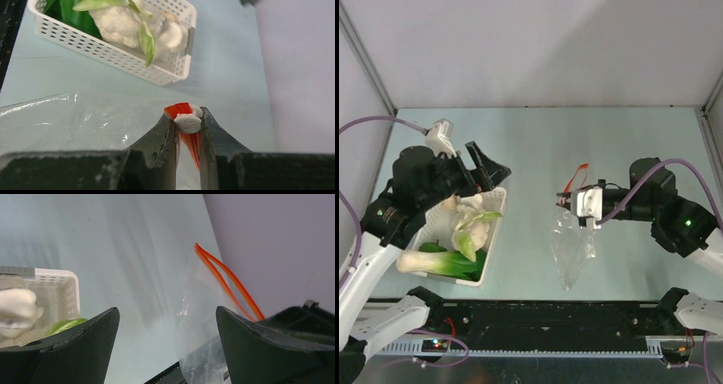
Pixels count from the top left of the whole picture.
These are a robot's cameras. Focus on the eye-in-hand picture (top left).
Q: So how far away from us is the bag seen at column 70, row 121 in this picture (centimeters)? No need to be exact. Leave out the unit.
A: 41
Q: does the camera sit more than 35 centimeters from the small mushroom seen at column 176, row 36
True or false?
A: true
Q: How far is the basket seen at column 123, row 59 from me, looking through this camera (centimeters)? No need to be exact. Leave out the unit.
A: 43
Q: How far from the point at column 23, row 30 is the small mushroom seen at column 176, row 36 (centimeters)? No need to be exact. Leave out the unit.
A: 28
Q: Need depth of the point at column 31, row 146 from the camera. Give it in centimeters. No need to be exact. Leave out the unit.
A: 36
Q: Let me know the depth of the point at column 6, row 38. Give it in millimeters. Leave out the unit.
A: 396
